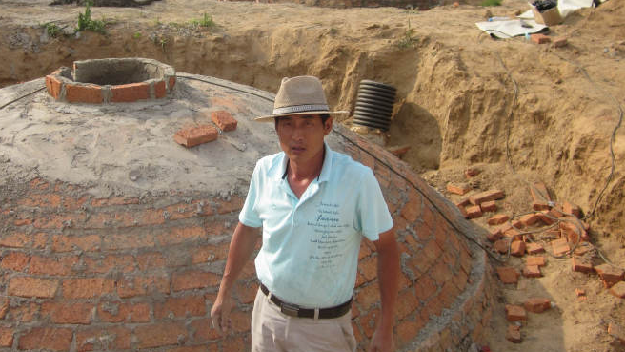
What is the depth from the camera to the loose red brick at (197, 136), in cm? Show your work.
Edge pixels: (174, 141), (218, 130)
Real size across the line of sight ≈ 25.3 cm
Size in pixels = sqrt((218 - 174)^2 + (141 - 130)^2) = 45 px
Focal length ≈ 670 px
Distance = focal length * real size / size in pixels = 670 * 25.3 / 45 = 376.7 cm
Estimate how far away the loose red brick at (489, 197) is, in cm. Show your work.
Edge pixels: (468, 200), (505, 193)
Real size across the line of sight ≈ 33.6 cm
Size in pixels = sqrt((505 - 468)^2 + (200 - 193)^2) = 38 px
Distance = focal length * real size / size in pixels = 670 * 33.6 / 38 = 592.4 cm
